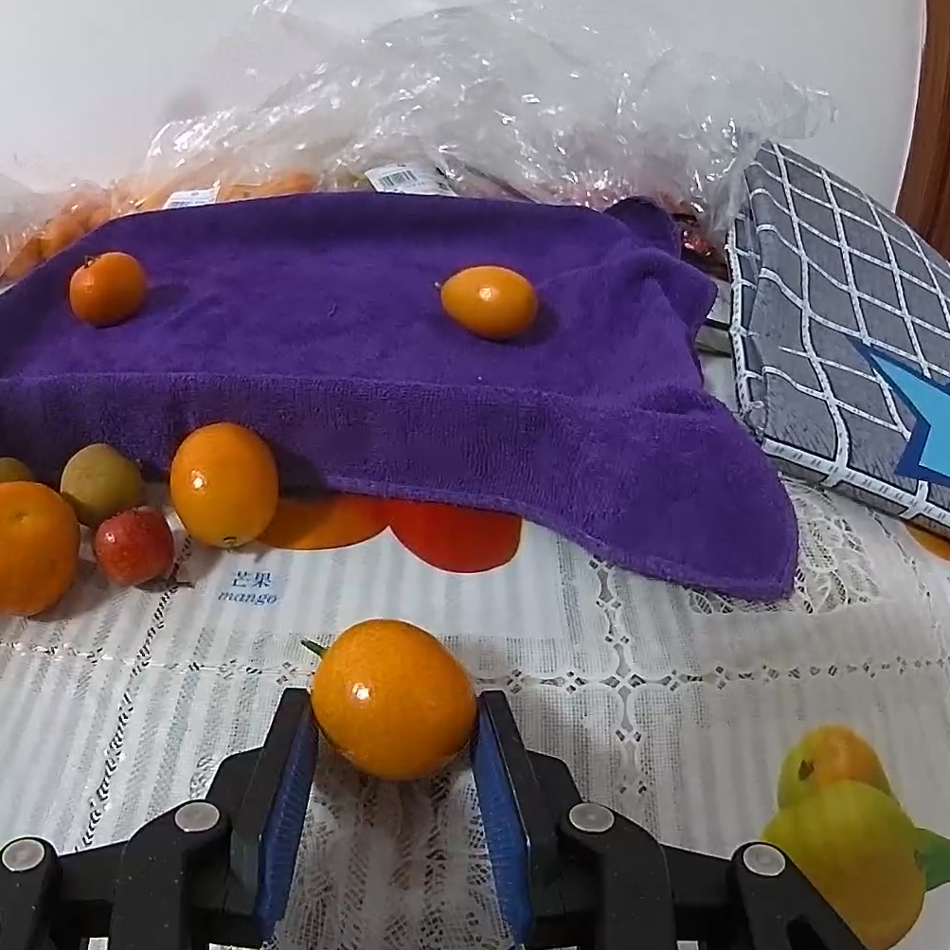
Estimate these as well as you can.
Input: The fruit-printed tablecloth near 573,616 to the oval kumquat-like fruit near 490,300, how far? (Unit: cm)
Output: 13.5 cm
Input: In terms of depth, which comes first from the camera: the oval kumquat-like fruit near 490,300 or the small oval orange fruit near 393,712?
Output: The small oval orange fruit
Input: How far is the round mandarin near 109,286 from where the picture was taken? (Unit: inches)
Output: 9.8 in
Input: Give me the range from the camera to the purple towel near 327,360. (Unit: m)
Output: 0.224 m
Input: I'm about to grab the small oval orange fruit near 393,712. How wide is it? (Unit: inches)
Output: 1.3 in
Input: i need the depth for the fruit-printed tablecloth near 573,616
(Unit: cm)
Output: 14.6 cm
